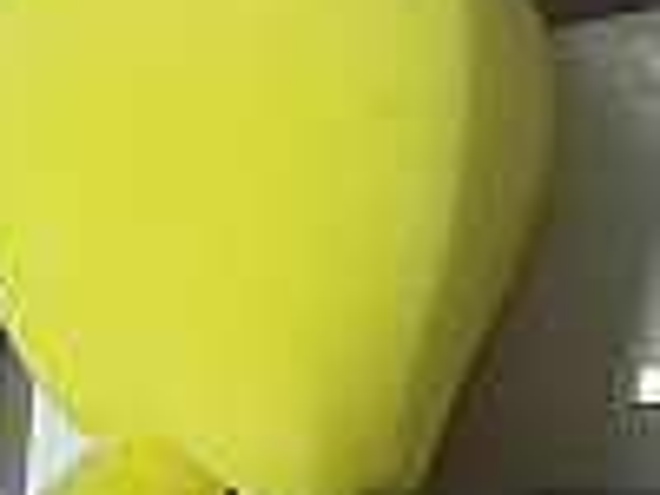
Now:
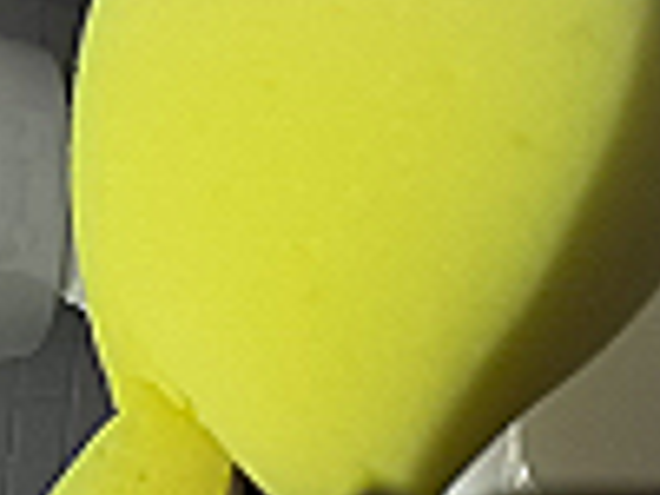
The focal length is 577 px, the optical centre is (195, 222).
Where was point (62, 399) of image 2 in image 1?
out of view
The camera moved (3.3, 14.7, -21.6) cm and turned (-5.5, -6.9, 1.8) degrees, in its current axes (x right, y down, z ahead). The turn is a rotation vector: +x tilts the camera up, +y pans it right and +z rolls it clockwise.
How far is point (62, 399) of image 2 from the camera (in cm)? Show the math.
Same point in image 1: out of view, so can't triangulate
Estimated depth ≈ 78.2 cm
